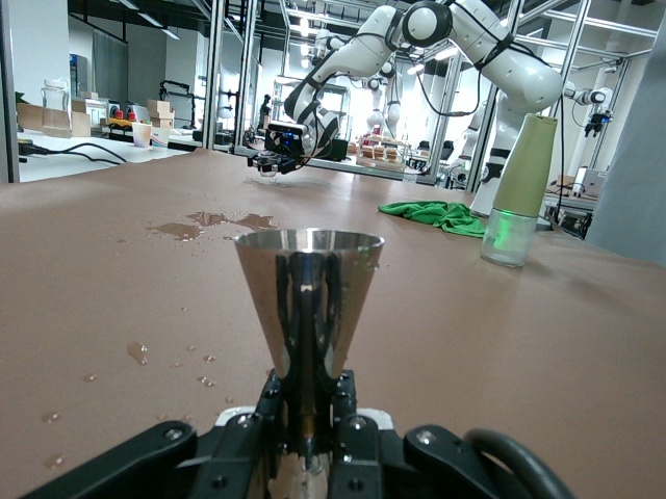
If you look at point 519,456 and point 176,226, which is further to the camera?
point 176,226

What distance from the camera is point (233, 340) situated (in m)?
0.30

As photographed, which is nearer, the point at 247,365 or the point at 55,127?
the point at 247,365

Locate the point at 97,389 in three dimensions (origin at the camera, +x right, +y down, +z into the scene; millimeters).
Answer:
(-134, 76, 225)

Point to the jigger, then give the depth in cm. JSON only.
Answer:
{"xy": [309, 313], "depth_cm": 11.1}

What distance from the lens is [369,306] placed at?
15.74 inches

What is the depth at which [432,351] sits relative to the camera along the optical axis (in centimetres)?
33.0

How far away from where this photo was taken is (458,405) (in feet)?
0.87

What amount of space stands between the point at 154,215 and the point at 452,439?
0.58 m

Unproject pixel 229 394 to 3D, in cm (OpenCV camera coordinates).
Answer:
(-6.3, 8.4, 23.9)

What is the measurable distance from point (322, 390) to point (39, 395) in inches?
7.06

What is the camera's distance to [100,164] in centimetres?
102.8

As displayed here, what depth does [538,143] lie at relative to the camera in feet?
1.95

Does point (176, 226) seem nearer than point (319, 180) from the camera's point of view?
Yes

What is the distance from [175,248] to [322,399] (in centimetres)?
39.3

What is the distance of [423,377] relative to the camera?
0.29 meters

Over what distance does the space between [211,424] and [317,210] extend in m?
0.65

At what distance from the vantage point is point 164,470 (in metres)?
0.10
